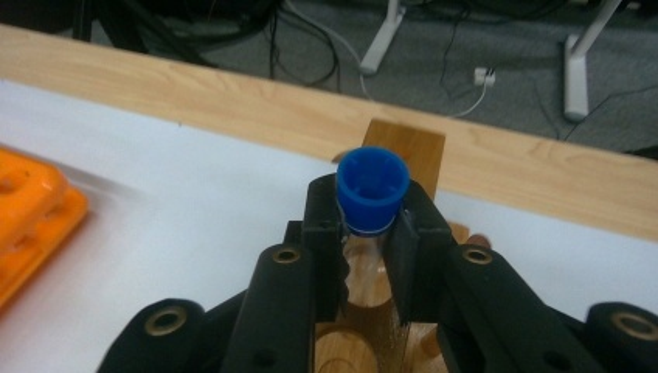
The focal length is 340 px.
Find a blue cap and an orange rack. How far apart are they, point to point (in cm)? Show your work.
Blue cap: pixel (373, 173), depth ≈ 9.0 cm
Orange rack: pixel (42, 205), depth ≈ 18.6 cm
Difference across the image ≈ 17.1 cm
Depth difference = 18.6 - 9.0 = 9.6 cm
Straight-line distance = sqrt(difference across the image^2 + depth difference^2) = sqrt(17.1^2 + 9.6^2) = 19.6 cm
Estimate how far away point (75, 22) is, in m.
1.21
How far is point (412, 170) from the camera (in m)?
0.14
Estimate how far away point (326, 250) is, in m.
0.08
